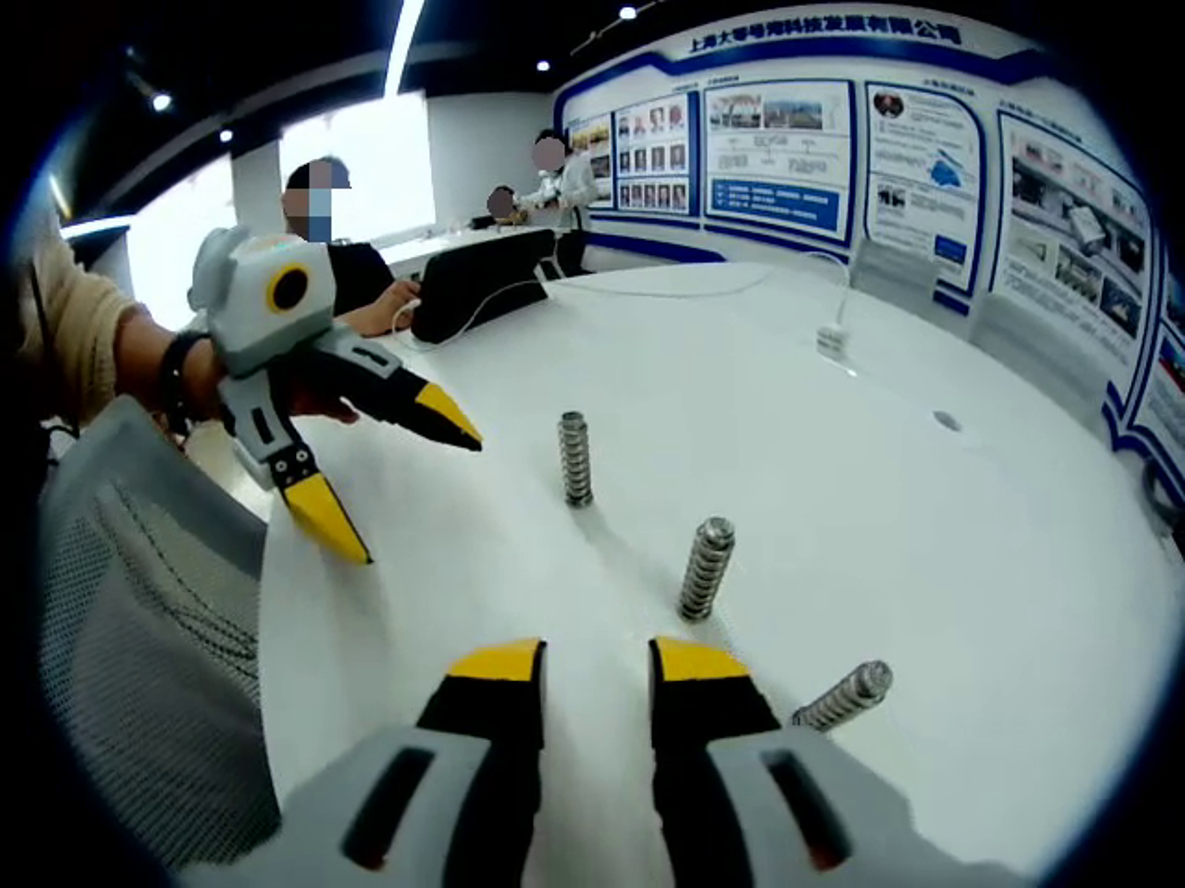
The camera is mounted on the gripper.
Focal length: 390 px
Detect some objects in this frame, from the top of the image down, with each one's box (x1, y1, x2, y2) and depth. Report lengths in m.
- black laptop: [411, 229, 555, 344]; 0.467 m
- gray mesh chair: [850, 239, 946, 322]; 1.238 m
- silver metal spring: [559, 411, 592, 507]; 0.197 m
- silver metal spring: [678, 516, 735, 622]; 0.132 m
- silver metal spring: [791, 660, 892, 733]; 0.081 m

